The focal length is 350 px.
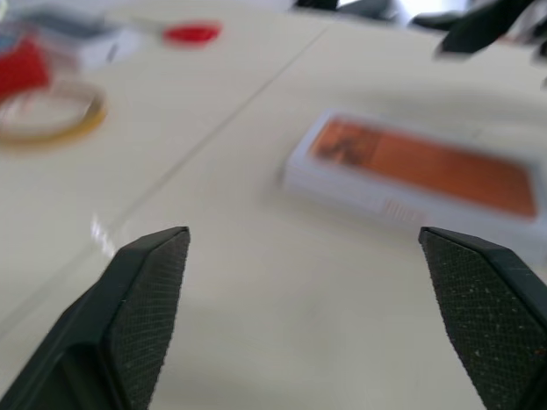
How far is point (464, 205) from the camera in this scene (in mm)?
232

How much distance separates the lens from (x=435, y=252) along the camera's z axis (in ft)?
0.31

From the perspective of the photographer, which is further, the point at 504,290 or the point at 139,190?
the point at 139,190

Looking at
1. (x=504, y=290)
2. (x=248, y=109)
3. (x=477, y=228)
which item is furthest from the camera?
(x=248, y=109)

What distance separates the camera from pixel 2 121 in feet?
1.16

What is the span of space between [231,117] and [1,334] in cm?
26.7

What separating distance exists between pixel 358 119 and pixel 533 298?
0.901 feet

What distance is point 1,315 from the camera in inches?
7.50

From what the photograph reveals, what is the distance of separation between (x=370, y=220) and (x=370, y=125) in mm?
101

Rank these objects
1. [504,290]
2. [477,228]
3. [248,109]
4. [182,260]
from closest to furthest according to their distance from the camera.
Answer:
[504,290]
[182,260]
[477,228]
[248,109]

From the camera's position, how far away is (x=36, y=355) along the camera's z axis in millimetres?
55

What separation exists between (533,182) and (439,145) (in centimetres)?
7.4

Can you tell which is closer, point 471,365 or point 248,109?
point 471,365

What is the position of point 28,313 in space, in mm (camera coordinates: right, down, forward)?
(-137, 61, 191)

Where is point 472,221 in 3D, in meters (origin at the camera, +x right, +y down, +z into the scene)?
(0.134, 0.011, 0.232)

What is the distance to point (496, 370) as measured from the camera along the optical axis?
0.221 feet

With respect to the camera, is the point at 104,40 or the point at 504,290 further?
the point at 104,40

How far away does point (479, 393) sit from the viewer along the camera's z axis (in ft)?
0.24

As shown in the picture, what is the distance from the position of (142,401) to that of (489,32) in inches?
12.22

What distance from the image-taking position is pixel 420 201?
239mm

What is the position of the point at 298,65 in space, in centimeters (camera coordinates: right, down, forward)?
(3.5, -19.9, 49.6)

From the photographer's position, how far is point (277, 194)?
0.27 m

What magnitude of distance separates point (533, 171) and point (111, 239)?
0.33 metres
